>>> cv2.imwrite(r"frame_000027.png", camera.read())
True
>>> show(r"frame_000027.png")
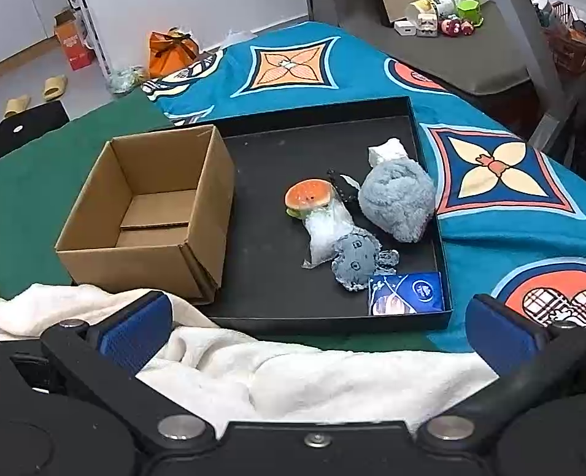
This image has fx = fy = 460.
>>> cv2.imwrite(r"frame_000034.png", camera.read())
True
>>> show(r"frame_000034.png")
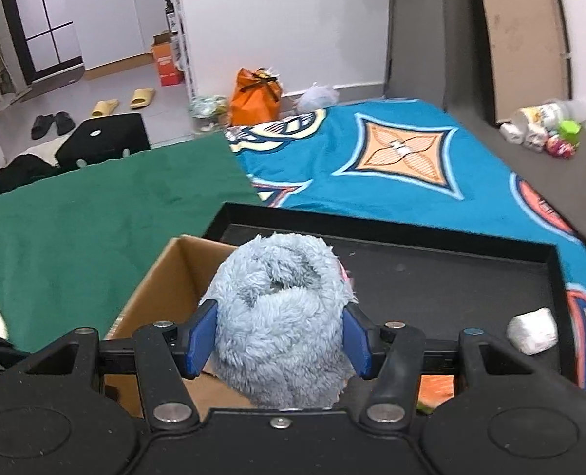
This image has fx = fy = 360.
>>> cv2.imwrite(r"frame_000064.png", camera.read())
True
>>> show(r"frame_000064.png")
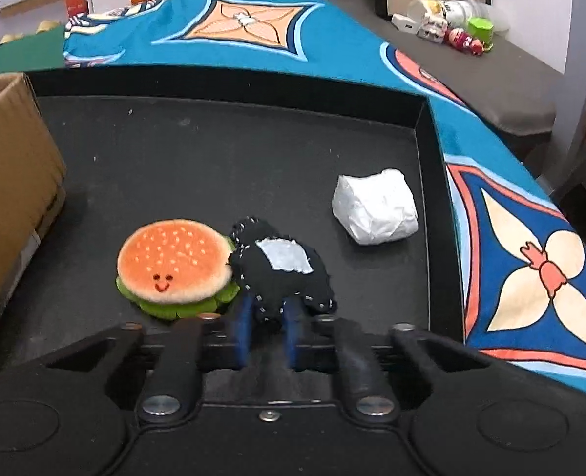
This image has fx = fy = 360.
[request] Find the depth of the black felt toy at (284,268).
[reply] 0.140 m
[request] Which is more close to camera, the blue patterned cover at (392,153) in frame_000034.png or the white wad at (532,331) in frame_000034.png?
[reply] The white wad
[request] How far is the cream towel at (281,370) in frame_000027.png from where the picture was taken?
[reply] 0.388 m
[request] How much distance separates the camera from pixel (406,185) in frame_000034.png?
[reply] 0.497 m
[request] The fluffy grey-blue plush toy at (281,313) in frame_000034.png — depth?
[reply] 0.127 m
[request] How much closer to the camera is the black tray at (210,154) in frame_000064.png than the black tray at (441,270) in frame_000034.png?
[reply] 0.130 m
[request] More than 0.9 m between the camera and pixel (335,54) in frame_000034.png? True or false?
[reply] True
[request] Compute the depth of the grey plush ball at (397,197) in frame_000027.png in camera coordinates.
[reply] 0.457 m
